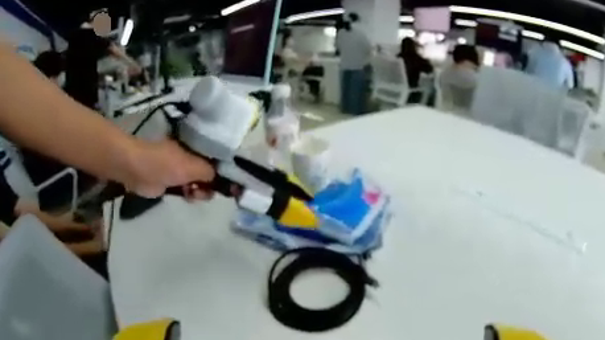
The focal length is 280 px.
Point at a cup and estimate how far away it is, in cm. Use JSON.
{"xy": [316, 172], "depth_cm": 46.0}
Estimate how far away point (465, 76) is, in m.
1.91
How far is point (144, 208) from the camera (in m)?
0.44
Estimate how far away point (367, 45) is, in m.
3.10
